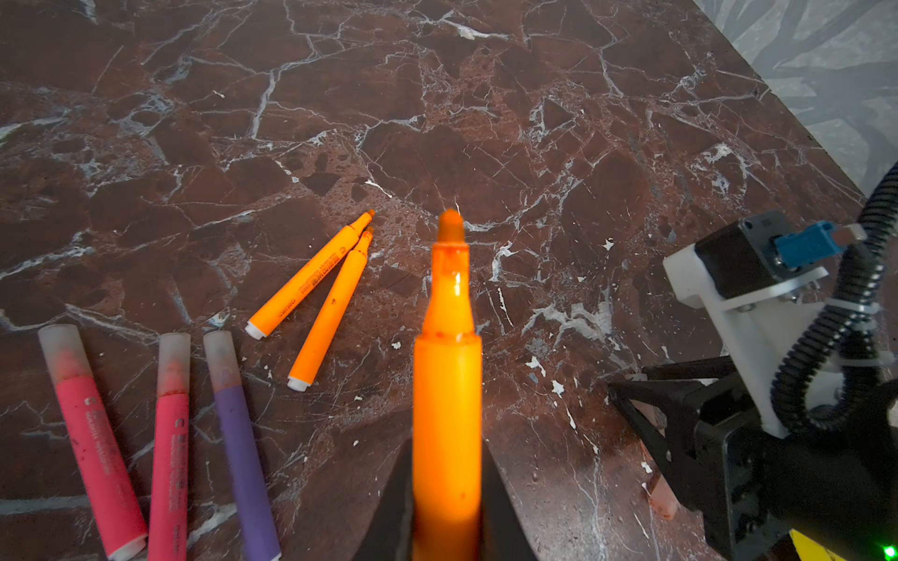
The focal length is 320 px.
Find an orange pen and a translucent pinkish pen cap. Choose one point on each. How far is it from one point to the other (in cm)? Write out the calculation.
Orange pen: at (447, 392), depth: about 6.6 cm
Translucent pinkish pen cap: at (216, 341), depth: about 20.0 cm
Gap in the image plane: about 14.8 cm
Depth gap = 20.0 - 6.6 = 13.4 cm
Distance = sqrt(gap in the image plane^2 + depth gap^2) = sqrt(14.8^2 + 13.4^2) = 20.0 cm
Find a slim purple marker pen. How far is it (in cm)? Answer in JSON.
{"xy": [248, 480], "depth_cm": 17.7}
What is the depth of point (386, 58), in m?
0.34
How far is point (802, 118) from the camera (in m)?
0.49
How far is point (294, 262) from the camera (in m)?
0.24
